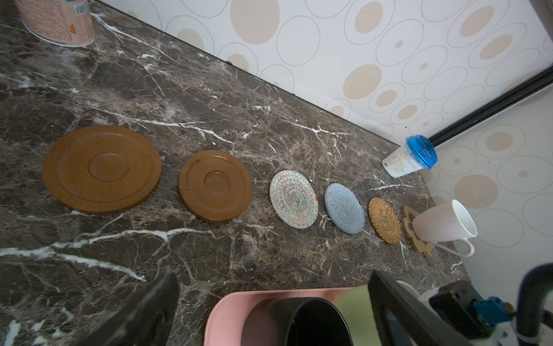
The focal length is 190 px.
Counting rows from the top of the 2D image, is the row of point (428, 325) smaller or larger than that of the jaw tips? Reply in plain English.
The row number is larger for point (428, 325).
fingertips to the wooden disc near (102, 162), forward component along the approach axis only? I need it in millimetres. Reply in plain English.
Approx. 150 mm.
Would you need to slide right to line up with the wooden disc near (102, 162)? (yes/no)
No.
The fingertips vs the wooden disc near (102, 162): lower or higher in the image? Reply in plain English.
The fingertips are lower in the image.
